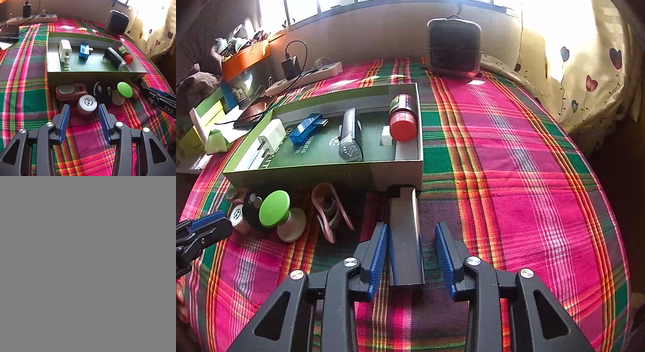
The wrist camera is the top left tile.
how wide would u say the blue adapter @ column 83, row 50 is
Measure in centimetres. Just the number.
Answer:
2.3
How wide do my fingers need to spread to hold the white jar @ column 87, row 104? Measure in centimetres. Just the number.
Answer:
2.6
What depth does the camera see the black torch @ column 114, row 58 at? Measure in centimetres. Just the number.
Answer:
21.5
